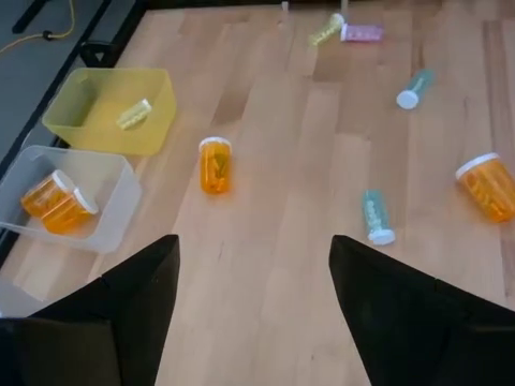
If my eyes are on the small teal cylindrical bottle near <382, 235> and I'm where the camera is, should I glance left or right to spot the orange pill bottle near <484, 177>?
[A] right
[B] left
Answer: A
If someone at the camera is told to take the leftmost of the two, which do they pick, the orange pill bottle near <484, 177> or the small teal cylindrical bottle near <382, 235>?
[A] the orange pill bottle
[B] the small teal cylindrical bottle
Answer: B
